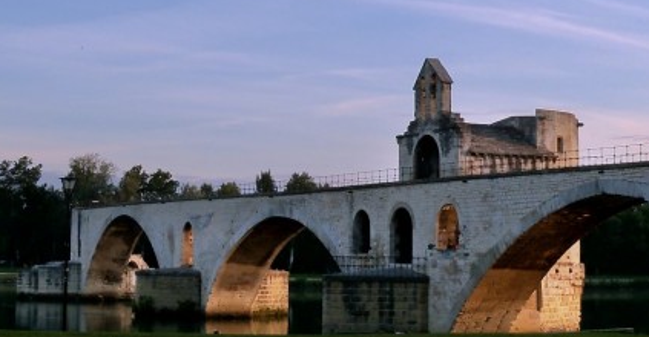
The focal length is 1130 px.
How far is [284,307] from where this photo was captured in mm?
67590

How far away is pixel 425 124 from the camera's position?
167 feet

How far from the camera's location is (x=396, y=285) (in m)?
44.4

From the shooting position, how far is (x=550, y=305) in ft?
156

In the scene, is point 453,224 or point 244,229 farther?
point 244,229

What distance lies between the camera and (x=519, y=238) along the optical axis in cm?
4135

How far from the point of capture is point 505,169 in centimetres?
4983

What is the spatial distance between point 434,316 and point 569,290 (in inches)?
308

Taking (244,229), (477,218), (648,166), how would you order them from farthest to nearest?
(244,229) → (477,218) → (648,166)

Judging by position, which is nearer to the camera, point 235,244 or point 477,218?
point 477,218

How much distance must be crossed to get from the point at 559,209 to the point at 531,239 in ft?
9.97

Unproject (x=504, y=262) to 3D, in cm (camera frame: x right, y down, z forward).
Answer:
(679, 357, 4309)

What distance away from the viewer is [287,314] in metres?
65.7

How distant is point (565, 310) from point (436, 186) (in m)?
8.28

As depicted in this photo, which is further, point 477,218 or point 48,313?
point 48,313

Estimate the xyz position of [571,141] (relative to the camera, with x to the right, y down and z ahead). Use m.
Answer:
(11.16, -1.21, 51.50)

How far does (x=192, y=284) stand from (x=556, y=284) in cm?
2470

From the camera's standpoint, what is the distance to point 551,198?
39738mm

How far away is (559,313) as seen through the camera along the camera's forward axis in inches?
1891

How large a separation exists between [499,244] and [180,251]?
109ft

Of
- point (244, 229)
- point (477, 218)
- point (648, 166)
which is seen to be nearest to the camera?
point (648, 166)

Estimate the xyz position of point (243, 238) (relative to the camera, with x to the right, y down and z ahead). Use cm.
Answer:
(-449, 386, 6254)

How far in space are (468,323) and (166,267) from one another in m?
33.1
